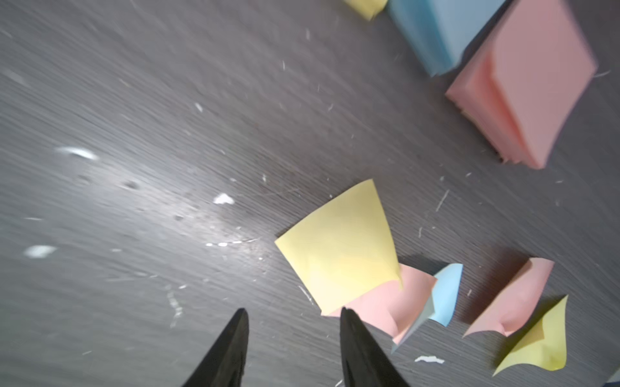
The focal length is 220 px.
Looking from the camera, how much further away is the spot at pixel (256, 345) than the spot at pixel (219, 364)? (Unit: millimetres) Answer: 102
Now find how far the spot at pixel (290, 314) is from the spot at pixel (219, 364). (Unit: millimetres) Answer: 107
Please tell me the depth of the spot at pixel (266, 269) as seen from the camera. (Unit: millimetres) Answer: 149
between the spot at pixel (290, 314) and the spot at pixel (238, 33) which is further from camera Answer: spot at pixel (290, 314)
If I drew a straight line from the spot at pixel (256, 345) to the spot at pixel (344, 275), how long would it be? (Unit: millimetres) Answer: 84
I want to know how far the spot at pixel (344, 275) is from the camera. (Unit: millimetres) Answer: 158
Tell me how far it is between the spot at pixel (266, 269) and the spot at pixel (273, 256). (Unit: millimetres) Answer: 10
